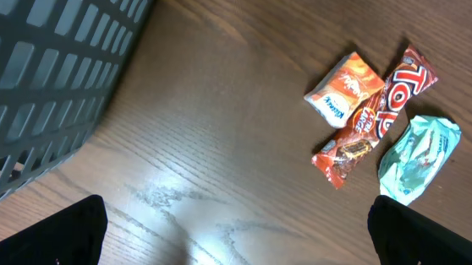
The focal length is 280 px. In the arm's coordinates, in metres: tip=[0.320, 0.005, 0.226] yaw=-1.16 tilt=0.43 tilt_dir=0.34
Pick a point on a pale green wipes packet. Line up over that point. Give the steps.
Pale green wipes packet: at (414, 160)
Spot straight below the gripper: (228, 136)
Error right in the image ≈ 0.208 m
Error up in the image ≈ -0.023 m
Image right, in the arm's axes = (cos(yaw), sin(yaw)) = (cos(-1.16), sin(-1.16)) = (0.399, -0.917)
Image up, in the arm's axes = (-sin(yaw), cos(yaw)) = (0.917, 0.399)
Move = error right * image right + error up * image up = 0.208 * (0.399, -0.917) + (-0.023) * (0.917, 0.399) = (0.062, -0.200) m
Target = tip + move = (0.320, 0.005) + (0.062, -0.200) = (0.382, -0.195) m
Length of the move = sqrt(0.062^2 + (-0.200)^2) = 0.209 m
Lined up before the move (within 0.02 m)? 0.209 >= 0.02, so no
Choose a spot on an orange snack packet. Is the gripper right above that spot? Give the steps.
Orange snack packet: at (351, 83)
Spot straight below the gripper: (228, 136)
Error right in the image ≈ 0.132 m
Error up in the image ≈ 0.063 m
Image right, in the arm's axes = (cos(yaw), sin(yaw)) = (cos(-1.16), sin(-1.16)) = (0.399, -0.917)
Image up, in the arm's axes = (-sin(yaw), cos(yaw)) = (0.917, 0.399)
Move = error right * image right + error up * image up = 0.132 * (0.399, -0.917) + 0.063 * (0.917, 0.399) = (0.110, -0.096) m
Target = tip + move = (0.320, 0.005) + (0.110, -0.096) = (0.430, -0.091) m
Length of the move = sqrt(0.110^2 + (-0.096)^2) = 0.146 m
Lined up (within 0.02 m)? 0.146 >= 0.02, so no
